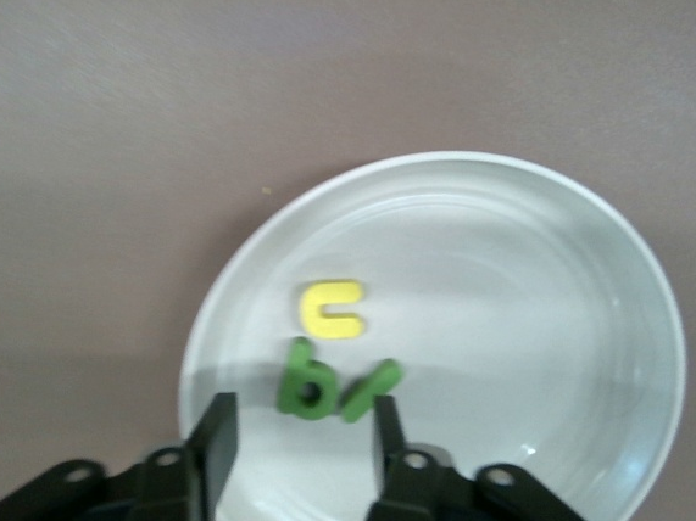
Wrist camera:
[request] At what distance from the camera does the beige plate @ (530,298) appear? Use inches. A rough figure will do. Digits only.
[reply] 8
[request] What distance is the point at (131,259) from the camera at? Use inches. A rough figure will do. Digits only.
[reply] 7
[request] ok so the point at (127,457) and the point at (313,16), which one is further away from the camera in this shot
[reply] point at (127,457)
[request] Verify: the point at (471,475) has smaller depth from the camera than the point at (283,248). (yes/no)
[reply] no
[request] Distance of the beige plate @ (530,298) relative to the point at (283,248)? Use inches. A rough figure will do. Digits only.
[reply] 4
